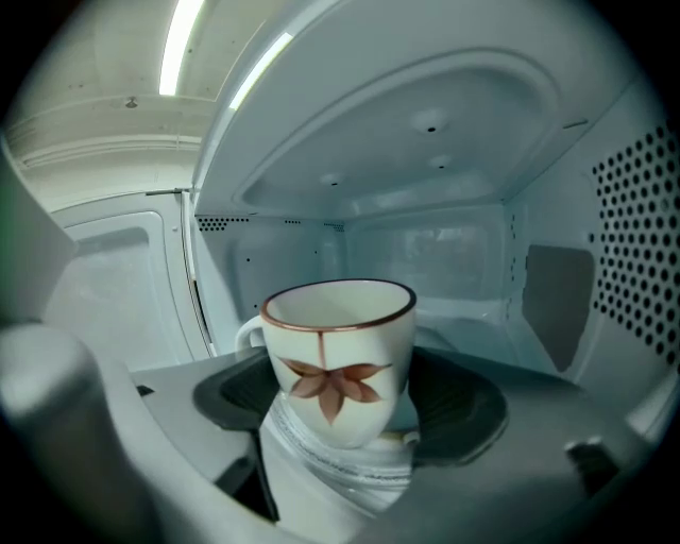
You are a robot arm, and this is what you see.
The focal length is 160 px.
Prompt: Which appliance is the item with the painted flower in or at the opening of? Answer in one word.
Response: Microwave

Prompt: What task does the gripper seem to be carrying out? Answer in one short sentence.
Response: It is putting a cup into a microwave or taking it out.

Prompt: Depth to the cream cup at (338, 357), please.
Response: 1.9 inches.

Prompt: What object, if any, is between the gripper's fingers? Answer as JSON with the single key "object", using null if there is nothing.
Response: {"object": "cup"}

